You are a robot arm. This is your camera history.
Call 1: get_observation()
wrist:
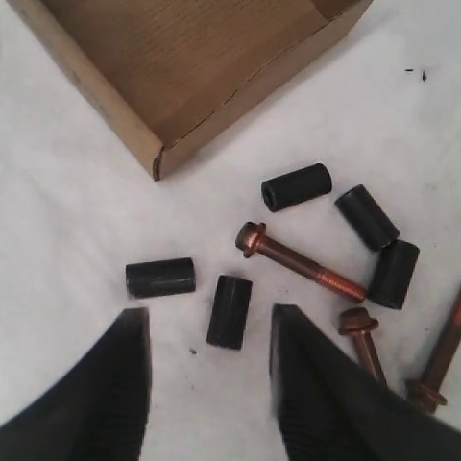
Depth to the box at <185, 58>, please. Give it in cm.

26.3 centimeters

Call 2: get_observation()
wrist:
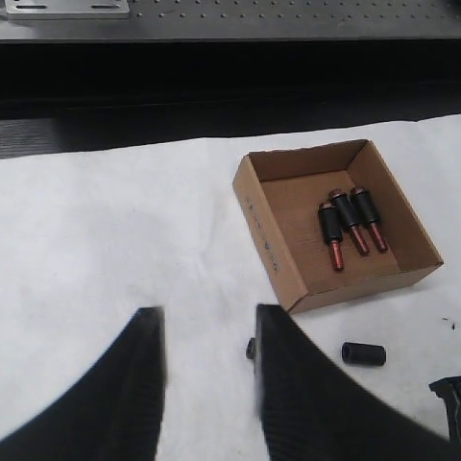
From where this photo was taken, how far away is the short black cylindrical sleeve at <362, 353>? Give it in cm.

41.4 centimeters

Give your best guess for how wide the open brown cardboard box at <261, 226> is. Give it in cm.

15.9 centimeters

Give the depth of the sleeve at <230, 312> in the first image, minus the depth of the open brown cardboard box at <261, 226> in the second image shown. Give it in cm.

-21.6 centimeters

